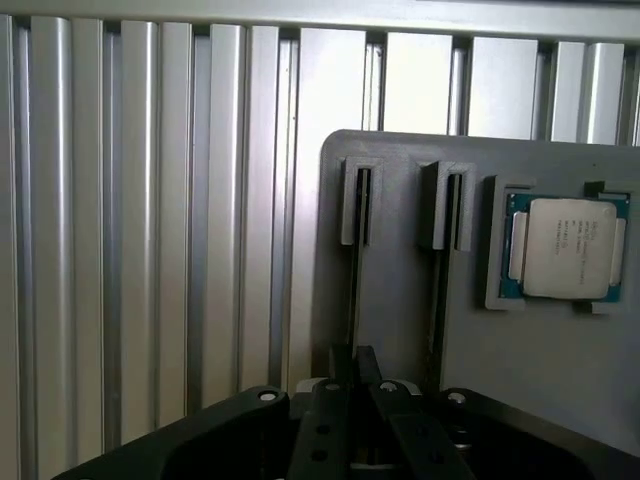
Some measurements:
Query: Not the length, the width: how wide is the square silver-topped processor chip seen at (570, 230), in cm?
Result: 3.8 centimetres
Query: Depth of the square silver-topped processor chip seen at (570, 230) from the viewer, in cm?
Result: 16.7 centimetres
